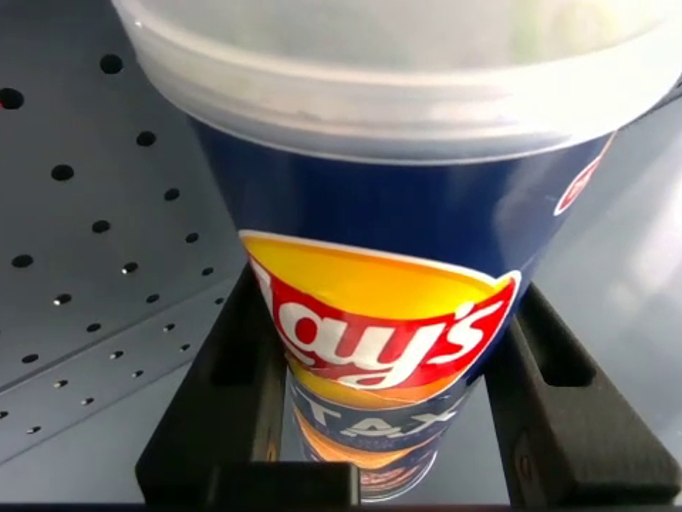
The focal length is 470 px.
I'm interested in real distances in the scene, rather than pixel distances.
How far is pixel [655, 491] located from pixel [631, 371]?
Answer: Approximately 0.206 meters
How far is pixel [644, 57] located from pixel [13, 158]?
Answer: Approximately 0.138 meters
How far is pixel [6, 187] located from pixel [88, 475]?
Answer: Approximately 0.152 meters
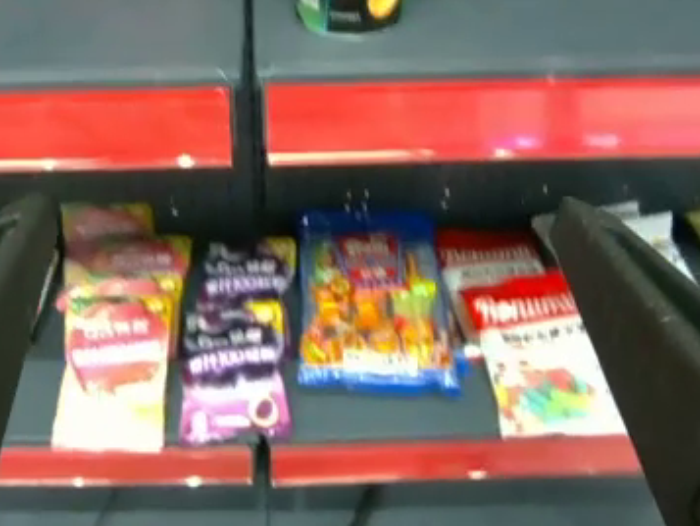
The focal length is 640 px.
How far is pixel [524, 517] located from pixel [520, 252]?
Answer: Approximately 0.474 meters
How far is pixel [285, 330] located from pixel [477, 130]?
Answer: Approximately 0.400 meters
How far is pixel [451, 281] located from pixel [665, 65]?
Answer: Approximately 0.410 meters
